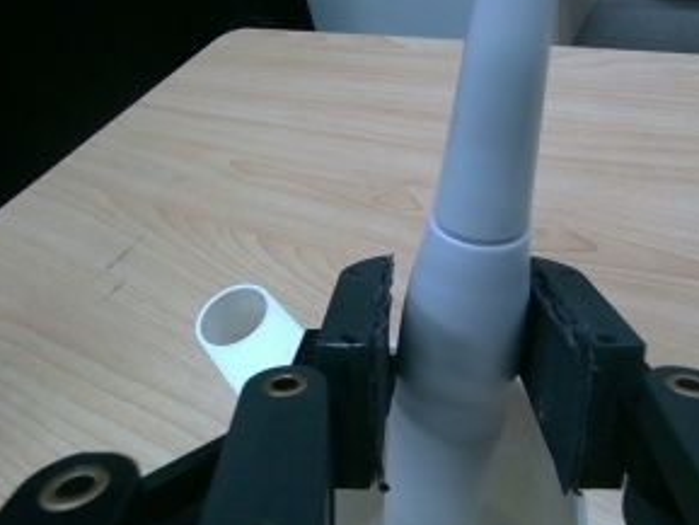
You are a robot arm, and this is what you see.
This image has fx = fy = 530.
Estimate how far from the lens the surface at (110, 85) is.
109 centimeters

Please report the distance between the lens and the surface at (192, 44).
121 centimeters

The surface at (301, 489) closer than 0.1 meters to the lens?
Yes

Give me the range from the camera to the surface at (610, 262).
24 centimeters

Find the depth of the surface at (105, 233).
37 centimeters

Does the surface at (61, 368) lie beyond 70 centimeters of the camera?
No

